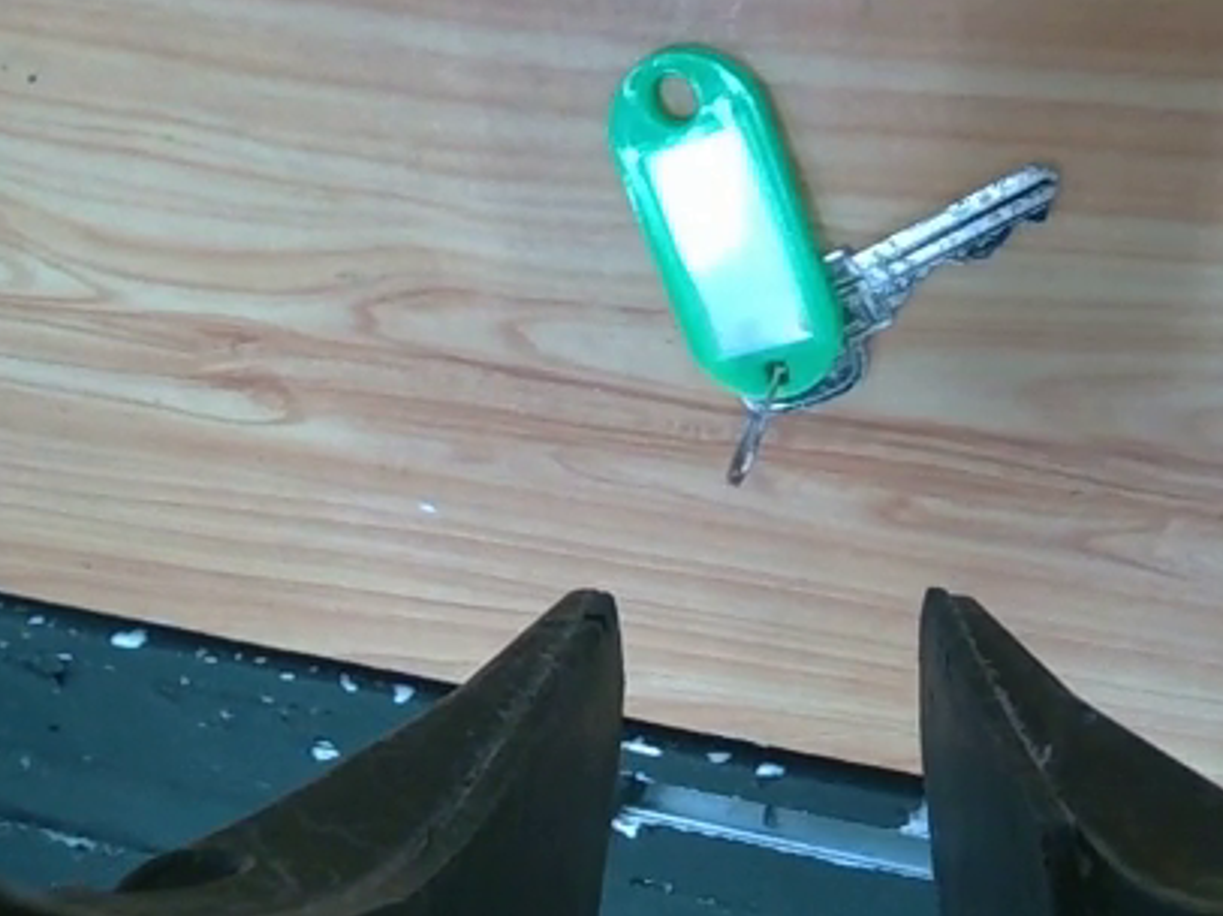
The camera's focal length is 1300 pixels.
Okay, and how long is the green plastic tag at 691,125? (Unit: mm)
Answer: 48 mm
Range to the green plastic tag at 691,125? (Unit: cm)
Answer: 16.3 cm
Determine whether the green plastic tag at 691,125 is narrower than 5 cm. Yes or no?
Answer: Yes
